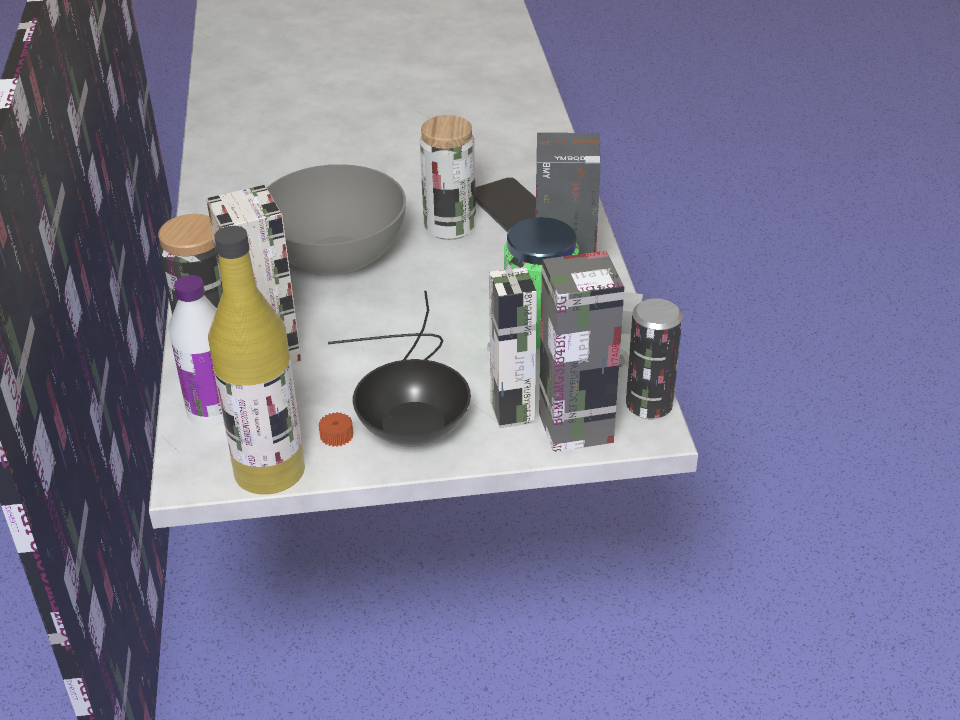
<question>Of the two, the bowl at <338, 216> and the bottle at <253, 376>, which is closest to the camera?
Options: the bowl | the bottle</question>
<answer>the bottle</answer>
<question>Which is closer to the camera if you compare the spot at pixel <331, 220> and the gear at <336, 429>?
Options: the spot at pixel <331, 220> | the gear at <336, 429></question>
<answer>the gear at <336, 429></answer>
<question>I want to know how far the spot at pixel <278, 463> is from the camera.
Options: 1.33 meters | 0.36 meters | 0.86 meters | 0.55 meters</question>
<answer>1.33 meters</answer>
<question>Please tell me the depth of the spot at pixel <505, 397> as seen from the camera.
Options: 2.20 meters | 1.40 meters | 3.46 meters | 0.89 meters</question>
<answer>1.40 meters</answer>
